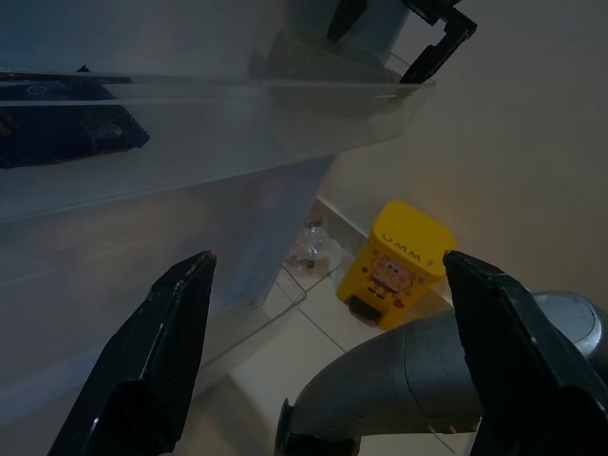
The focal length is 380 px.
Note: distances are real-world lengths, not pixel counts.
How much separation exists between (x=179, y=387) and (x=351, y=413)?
34.2 cm

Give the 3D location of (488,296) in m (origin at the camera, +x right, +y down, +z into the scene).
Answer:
(0.042, 0.016, 0.087)

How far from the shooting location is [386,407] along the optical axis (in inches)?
13.60

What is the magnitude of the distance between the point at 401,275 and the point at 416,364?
0.689 meters

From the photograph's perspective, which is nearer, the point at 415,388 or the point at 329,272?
the point at 415,388

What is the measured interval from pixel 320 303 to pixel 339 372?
691 millimetres

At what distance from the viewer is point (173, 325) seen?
0.080 meters

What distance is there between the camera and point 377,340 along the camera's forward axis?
380 mm

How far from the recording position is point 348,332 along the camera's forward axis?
3.449 ft

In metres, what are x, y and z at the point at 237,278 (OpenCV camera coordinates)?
(-0.115, 0.085, 0.647)

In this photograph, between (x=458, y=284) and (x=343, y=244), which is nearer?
(x=458, y=284)

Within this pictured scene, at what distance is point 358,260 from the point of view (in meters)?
1.044

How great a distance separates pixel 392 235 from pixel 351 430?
0.654 metres

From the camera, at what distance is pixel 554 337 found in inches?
2.89

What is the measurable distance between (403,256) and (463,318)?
0.887m

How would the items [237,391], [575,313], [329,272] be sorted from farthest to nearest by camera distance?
[329,272]
[237,391]
[575,313]

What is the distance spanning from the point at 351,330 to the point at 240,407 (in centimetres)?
37.5

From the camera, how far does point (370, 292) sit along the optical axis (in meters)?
1.069

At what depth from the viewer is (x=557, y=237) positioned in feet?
3.076

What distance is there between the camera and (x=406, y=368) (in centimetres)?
33.0

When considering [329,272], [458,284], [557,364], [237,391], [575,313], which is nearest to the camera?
[557,364]

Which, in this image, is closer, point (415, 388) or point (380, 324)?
point (415, 388)

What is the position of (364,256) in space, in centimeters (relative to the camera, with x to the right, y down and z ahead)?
(15.8, 7.5, 102.8)
